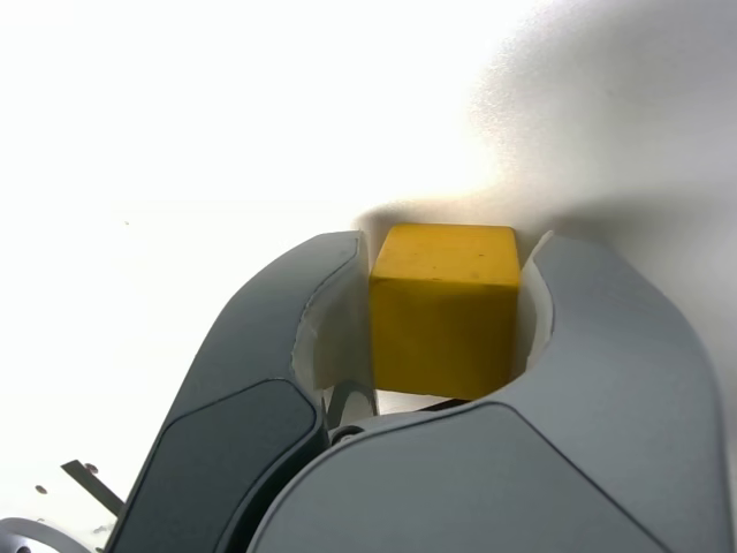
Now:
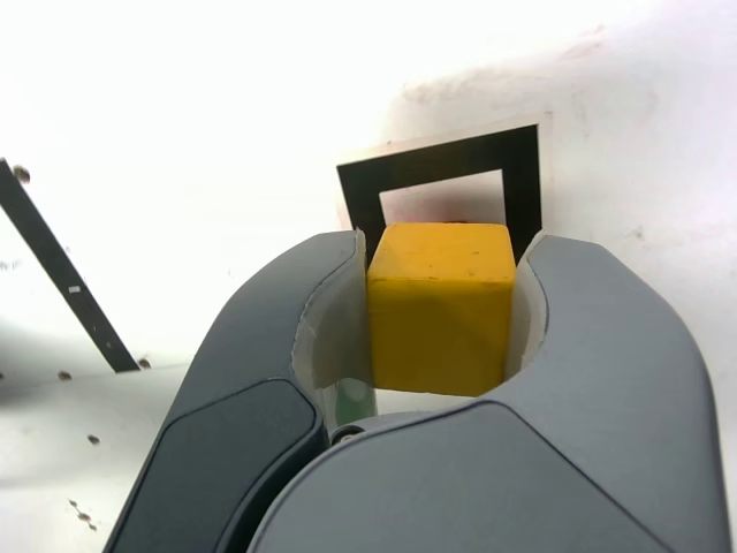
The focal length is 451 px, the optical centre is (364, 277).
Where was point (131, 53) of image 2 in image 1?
[130, 380]
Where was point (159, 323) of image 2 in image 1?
out of view
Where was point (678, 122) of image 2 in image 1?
[715, 348]
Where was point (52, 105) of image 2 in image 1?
[93, 422]
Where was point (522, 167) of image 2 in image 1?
hidden
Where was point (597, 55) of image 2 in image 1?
hidden
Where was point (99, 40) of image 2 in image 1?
[106, 376]
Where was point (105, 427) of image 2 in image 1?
out of view
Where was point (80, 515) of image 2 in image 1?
out of view
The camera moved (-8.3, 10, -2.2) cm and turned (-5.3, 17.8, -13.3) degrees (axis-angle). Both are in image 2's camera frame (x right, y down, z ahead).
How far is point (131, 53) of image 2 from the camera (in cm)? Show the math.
Same point in image 1: (130, 380)
Lens distortion: small
With the camera's turn undone = (130, 380) rotated by (5.3, -17.8, 13.3) degrees = (-103, 269)
Shift in x = -103 - 131 = -234 px
Pixels from centre = -103 - 364 = -467 px
Depth = (focal length × move right - pixels from centre × move ahead) / shift = (451 × (-8.3) - (-467) × (-2.2)) / (-234) = (-3743.3 - 1027.4) / (-234) = -4770.7 / (-234) = 20.4 cm
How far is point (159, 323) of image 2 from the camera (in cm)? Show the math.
Same point in image 1: out of view, so can't triangulate
Depth by eye ≈ 28.5 cm
